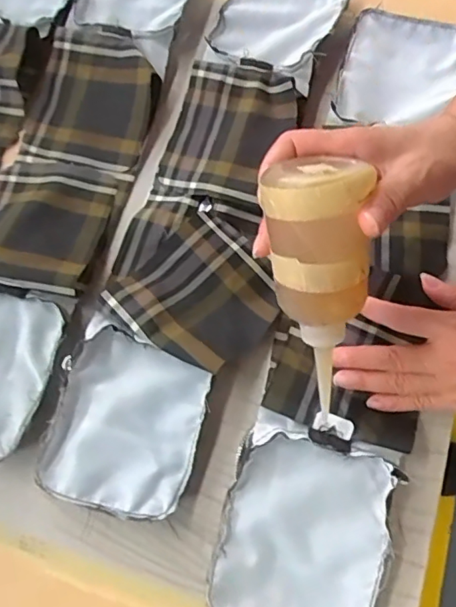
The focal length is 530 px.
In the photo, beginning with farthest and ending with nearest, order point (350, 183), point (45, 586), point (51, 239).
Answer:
point (51, 239) > point (45, 586) > point (350, 183)

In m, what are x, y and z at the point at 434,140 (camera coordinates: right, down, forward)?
(0.128, -0.101, 0.315)

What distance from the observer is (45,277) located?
1.420ft

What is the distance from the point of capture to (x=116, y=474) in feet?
1.329

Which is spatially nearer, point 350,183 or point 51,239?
point 350,183

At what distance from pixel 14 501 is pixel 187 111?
14.28 inches

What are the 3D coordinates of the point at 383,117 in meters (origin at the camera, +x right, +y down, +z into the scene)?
(0.141, -0.169, 0.463)

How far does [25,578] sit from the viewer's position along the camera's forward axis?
0.411m

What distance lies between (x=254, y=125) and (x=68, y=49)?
0.661ft

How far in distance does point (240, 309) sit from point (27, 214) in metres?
0.204

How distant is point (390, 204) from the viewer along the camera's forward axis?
0.947 ft

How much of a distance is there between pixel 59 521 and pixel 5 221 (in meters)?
0.247

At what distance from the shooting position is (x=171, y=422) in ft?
1.363

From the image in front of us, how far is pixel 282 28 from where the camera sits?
0.509 metres

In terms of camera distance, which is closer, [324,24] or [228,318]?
[228,318]

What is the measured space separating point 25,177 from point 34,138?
3.9 centimetres

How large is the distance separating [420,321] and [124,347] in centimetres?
23.1

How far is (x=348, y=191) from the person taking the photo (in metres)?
0.275

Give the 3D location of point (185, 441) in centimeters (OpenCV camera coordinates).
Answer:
(-3.2, 10.5, 41.1)

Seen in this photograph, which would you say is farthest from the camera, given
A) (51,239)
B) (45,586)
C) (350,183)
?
(51,239)

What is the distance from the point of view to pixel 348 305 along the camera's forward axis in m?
0.312

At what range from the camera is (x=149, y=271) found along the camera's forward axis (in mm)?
448
